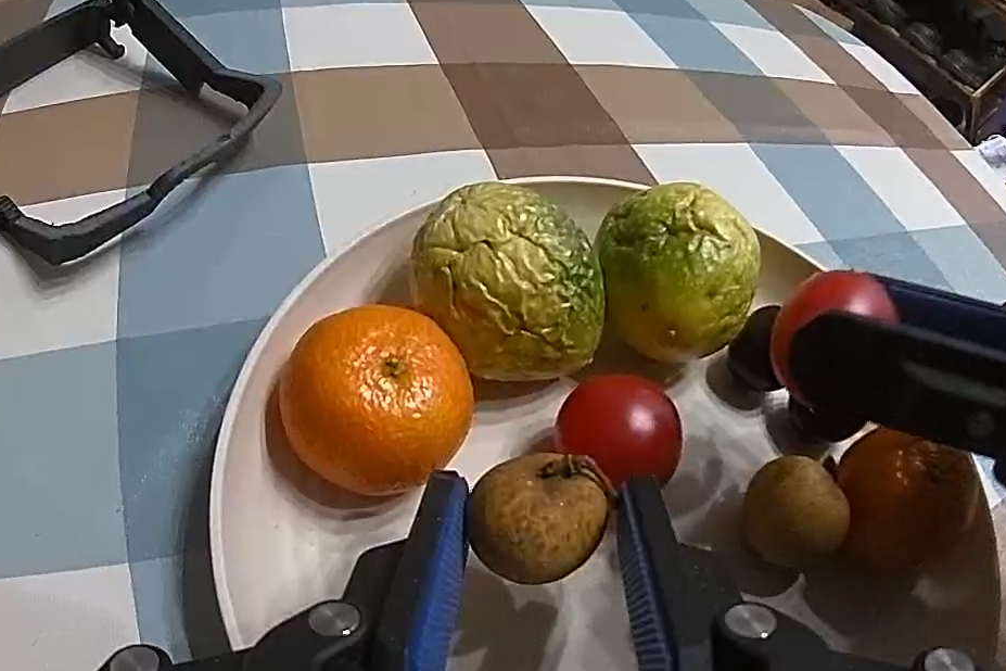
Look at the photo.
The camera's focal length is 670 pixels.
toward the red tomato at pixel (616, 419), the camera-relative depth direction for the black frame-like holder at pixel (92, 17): closer
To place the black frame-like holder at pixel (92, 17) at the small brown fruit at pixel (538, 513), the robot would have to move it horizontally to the right in the image.
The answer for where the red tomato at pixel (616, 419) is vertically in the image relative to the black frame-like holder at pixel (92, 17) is down.
